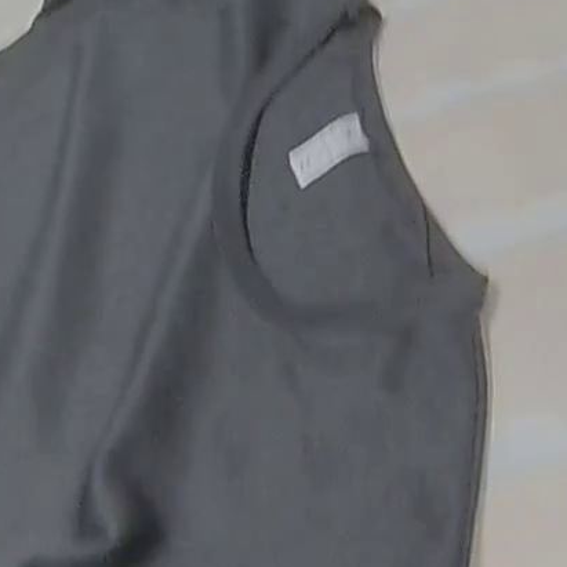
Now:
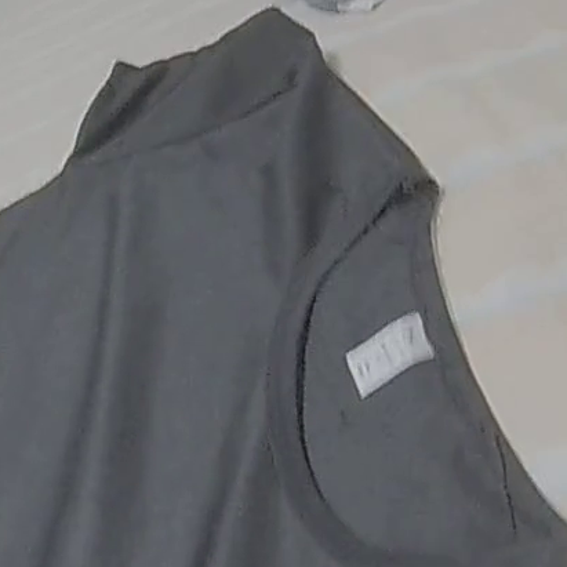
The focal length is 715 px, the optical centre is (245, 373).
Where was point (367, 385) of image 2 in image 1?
[306, 177]
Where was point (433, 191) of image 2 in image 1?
[376, 17]
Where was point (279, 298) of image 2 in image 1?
[228, 111]
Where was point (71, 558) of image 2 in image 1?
[26, 344]
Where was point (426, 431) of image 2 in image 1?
[358, 210]
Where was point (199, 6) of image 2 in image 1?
out of view
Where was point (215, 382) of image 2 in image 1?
[166, 185]
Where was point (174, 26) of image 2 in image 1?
out of view
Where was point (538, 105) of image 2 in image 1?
out of view
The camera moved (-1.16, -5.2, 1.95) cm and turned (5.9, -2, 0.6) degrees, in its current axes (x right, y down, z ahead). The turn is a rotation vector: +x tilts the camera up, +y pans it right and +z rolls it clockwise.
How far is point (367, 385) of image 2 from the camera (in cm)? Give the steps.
In image 1: (306, 177)
Lens distortion: small
Corrected for the turn = (306, 177) rotated by (-5.9, 2, -0.6) degrees = (328, 253)
Parallax in y = 253 - 385 = -132 px
Pixels from centre = 253 - 373 = -120 px
Depth = (focal length * move down - pixels from centre * move ahead) / parallax = (715 * (-5.2) - (-120) * 1.95) / (-132) = (-3718 - (-234)) / (-132) = -3484 / (-132) = 26.4 cm
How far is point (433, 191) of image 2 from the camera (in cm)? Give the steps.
In image 1: (376, 17)
Lens distortion: too large to triangulate
Depth by eye: about 29.6 cm
